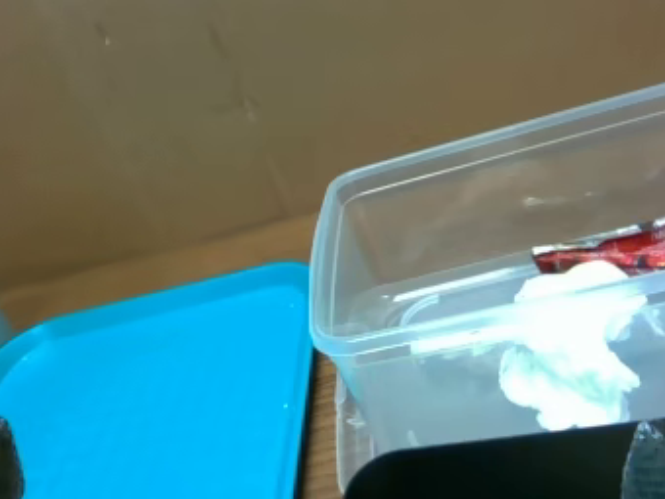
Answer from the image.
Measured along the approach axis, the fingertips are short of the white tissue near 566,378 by 5.7 inches.
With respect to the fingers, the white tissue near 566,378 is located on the right.
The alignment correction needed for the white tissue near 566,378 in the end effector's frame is 4.1 inches right and 4.0 inches down.
